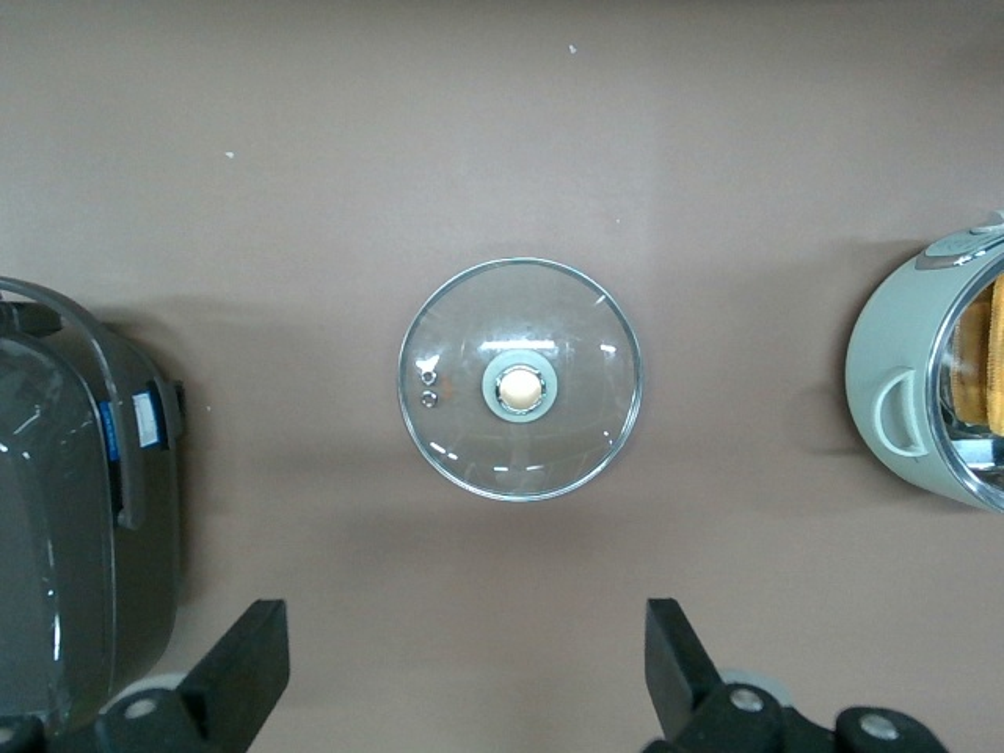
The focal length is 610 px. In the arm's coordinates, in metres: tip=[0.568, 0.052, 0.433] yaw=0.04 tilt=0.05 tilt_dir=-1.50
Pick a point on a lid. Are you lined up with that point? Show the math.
Lid: pixel (520, 381)
Where the gripper would land: (495, 392)
Offset right in the picture ≈ 0.022 m
Offset up in the picture ≈ 0.011 m
Picture right, in the arm's axes = (cos(yaw), sin(yaw)) = (cos(0.04), sin(0.04)) = (0.999, 0.040)
Picture up, in the arm's axes = (-sin(yaw), cos(yaw)) = (-0.040, 0.999)
Move = offset right · picture right + offset up · picture up = 0.022 · (0.999, 0.040) + 0.011 · (-0.040, 0.999) = (0.022, 0.012) m
Goal = tip + move = (0.568, 0.052) + (0.022, 0.012) = (0.590, 0.064) m
Length of the move = √(0.022² + 0.012²) = 0.025 m
Lined up (within 0.02 m)? 0.025 ≥ 0.02, so no
